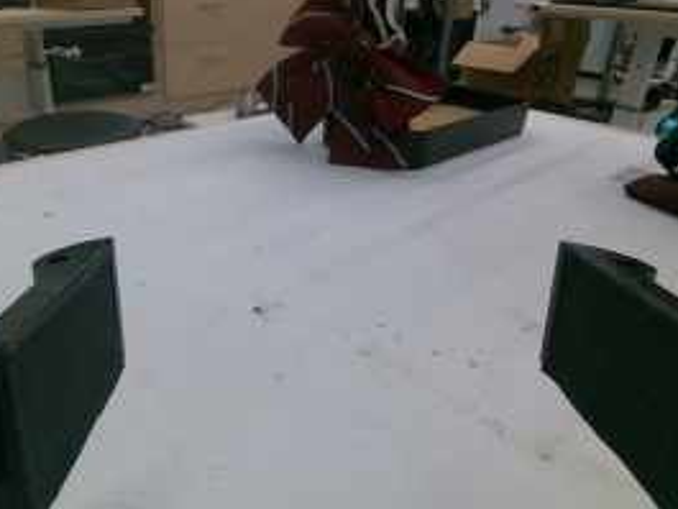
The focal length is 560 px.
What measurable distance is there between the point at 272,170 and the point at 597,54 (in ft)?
8.18

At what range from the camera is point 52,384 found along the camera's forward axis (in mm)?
71

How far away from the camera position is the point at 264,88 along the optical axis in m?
0.43

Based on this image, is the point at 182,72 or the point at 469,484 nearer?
the point at 469,484

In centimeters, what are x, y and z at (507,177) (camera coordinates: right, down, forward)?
(12.2, -5.6, 42.0)

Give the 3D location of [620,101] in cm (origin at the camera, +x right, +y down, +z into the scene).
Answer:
(98.9, -54.5, 206.6)

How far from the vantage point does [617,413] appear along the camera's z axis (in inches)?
3.59

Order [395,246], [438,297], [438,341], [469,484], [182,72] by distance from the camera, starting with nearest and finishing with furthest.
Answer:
[469,484] < [438,341] < [438,297] < [395,246] < [182,72]

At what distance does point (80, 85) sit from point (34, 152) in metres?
1.58

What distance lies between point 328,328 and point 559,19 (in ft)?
7.60

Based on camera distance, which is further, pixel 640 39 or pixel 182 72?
pixel 182 72

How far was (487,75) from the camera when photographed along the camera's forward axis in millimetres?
2276

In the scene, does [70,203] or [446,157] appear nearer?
[70,203]

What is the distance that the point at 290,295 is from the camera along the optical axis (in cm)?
25.0

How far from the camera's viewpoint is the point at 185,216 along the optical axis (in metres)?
0.32

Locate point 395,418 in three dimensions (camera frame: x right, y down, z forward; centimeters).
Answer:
(1.8, 5.5, 18.9)

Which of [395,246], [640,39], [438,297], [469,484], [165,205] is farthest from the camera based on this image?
[640,39]

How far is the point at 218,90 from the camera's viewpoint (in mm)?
2965

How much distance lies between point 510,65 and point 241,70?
1483 mm

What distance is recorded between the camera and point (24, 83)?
1729 millimetres

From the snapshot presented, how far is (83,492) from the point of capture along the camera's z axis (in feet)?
0.49

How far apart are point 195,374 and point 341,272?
0.327 ft

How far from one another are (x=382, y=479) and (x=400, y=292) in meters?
0.11
